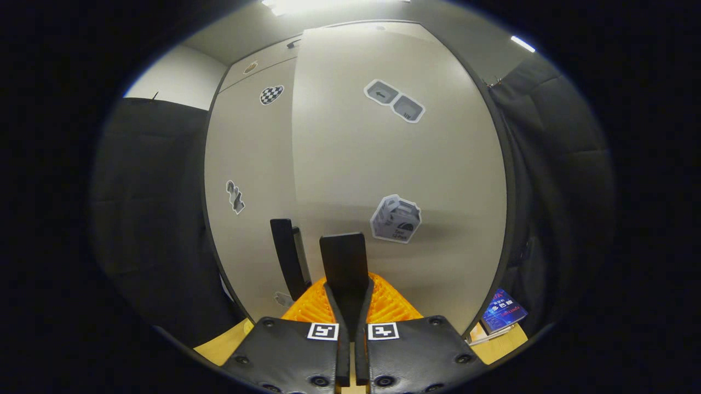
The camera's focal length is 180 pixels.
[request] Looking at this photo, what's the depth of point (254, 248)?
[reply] 245 mm
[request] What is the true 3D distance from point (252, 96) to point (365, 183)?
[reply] 284 mm
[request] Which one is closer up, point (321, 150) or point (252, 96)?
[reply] point (321, 150)
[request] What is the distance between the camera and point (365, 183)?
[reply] 189 mm
